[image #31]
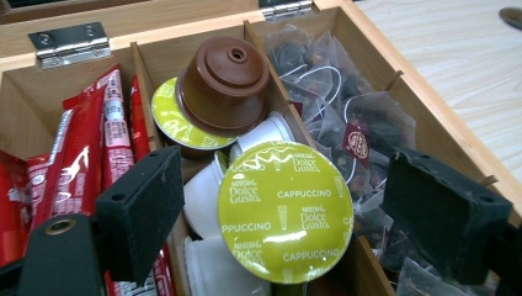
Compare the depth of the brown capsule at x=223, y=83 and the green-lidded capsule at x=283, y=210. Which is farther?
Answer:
the brown capsule
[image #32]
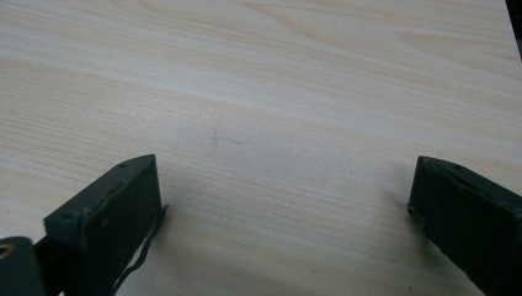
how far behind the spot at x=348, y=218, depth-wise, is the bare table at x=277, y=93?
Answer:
2.6 centimetres
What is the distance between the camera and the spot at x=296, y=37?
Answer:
14.2 centimetres
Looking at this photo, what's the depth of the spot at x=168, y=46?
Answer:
13.9 centimetres
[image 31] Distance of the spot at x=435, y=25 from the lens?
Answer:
30.5 centimetres
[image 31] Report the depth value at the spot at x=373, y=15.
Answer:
31.0 centimetres
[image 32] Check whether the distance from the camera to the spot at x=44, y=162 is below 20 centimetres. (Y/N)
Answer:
Y
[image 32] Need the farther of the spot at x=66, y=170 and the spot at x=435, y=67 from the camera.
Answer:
the spot at x=435, y=67
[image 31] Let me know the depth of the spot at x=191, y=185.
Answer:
14.4 centimetres
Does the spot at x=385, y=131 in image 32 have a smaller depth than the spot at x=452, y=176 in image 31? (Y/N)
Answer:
N
